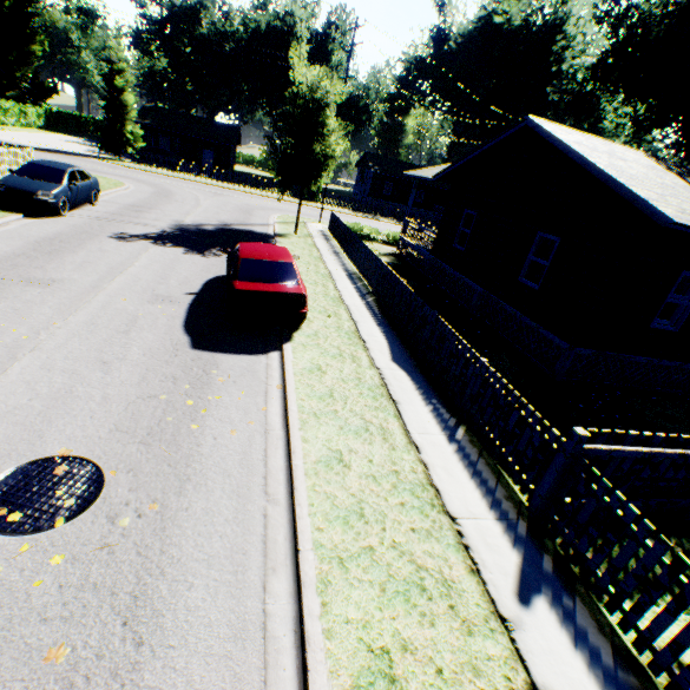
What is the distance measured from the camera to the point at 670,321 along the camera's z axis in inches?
680

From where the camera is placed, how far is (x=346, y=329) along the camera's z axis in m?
10.3

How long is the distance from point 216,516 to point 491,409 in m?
4.85

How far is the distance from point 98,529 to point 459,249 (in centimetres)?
1560

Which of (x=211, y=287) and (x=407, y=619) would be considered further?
(x=211, y=287)

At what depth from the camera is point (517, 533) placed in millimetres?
5134

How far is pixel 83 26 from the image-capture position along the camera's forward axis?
7632 centimetres

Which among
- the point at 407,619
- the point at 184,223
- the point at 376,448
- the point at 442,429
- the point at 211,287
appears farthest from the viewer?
the point at 184,223

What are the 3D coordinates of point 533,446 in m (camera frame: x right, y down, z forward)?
(2.88, 1.55, 5.76)

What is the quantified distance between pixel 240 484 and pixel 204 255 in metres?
11.0

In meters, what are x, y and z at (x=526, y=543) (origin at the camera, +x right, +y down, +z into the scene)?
(2.42, 2.64, 5.02)

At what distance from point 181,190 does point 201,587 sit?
28656 millimetres

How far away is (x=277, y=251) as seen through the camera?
980 centimetres

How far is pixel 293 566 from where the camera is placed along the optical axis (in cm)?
417

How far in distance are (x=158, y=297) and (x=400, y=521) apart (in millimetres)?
8100

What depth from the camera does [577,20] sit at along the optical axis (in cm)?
6396

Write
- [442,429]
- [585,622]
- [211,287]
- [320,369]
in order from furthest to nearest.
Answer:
[211,287] → [320,369] → [442,429] → [585,622]

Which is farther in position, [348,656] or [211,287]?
[211,287]

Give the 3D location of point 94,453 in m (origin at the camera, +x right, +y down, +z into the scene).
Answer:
(-3.25, 1.41, 4.93)

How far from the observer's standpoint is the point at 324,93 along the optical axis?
17619 mm

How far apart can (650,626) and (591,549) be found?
4.55 ft

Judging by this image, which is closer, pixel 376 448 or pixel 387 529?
pixel 387 529

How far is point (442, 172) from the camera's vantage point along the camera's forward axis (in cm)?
1744
